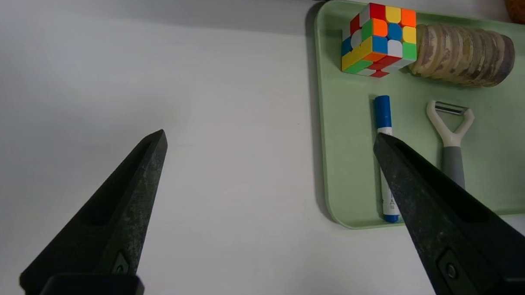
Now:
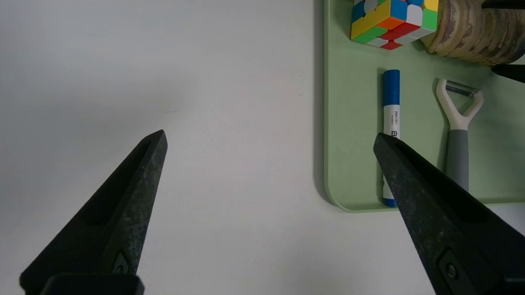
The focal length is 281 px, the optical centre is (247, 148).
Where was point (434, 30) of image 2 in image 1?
[414, 59]
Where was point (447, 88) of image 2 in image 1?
[437, 108]
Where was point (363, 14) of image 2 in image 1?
[351, 49]
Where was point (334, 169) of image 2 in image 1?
[334, 189]
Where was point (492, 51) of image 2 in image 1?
[472, 73]
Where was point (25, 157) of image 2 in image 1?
[60, 188]
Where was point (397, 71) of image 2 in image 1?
[387, 97]
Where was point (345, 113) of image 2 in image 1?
[340, 136]
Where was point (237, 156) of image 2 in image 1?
[244, 181]
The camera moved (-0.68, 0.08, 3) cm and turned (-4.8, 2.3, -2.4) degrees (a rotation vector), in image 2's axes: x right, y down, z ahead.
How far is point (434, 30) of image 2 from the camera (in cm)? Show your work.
Same point in image 1: (414, 59)
Lens distortion: small
With the camera's turn undone = (414, 59) rotated by (4.8, -2.3, 2.4) degrees = (408, 42)
Shift in x = 408 - 434 = -26 px
Pixels from centre = 408 - 247 = 161 px
Depth = (focal length * move right - pixels from centre * move ahead) / shift = (281 * (-0.68) - 161 * 3) / (-26) = (-191.08 - 483) / (-26) = -674.08 / (-26) = 25.9 cm
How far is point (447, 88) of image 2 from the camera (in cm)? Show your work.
Same point in image 1: (437, 108)
Lens distortion: small
With the camera's turn undone = (437, 108) rotated by (4.8, -2.3, 2.4) degrees = (425, 93)
Shift in x = 425 - 447 = -22 px
Pixels from centre = 425 - 247 = 178 px
Depth = (focal length * move right - pixels from centre * move ahead) / shift = (281 * (-0.68) - 178 * 3) / (-22) = (-191.08 - 534) / (-22) = -725.08 / (-22) = 33.0 cm
